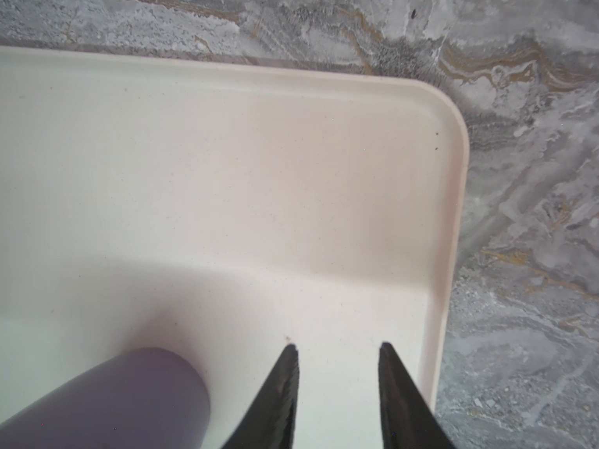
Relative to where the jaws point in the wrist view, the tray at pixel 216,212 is 0.014 meters up.
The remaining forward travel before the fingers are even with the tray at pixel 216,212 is 0.081 meters.
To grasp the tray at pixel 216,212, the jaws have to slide left.
